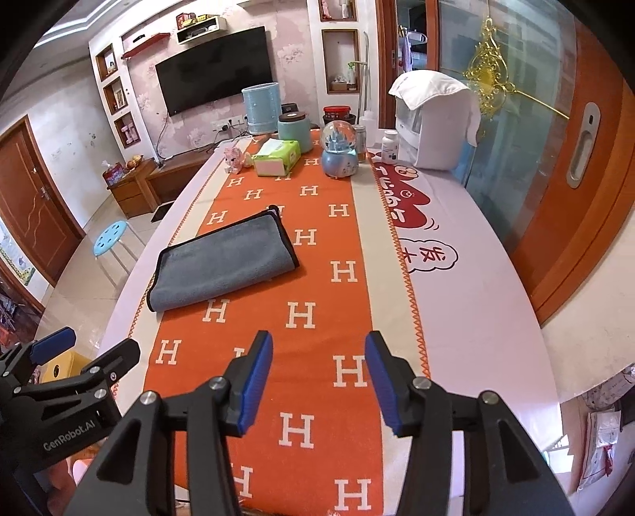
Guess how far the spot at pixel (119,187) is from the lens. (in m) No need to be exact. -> It's 1.78 m away.
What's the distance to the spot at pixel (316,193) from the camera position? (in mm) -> It's roughly 584 mm from the lens.
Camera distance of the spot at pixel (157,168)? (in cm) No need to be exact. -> Its depth is about 198 cm.
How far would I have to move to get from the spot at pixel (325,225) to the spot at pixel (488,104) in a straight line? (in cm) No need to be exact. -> The distance is about 55 cm.
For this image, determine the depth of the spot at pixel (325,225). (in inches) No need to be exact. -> That's 20 in.
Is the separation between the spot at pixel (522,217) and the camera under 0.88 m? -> yes
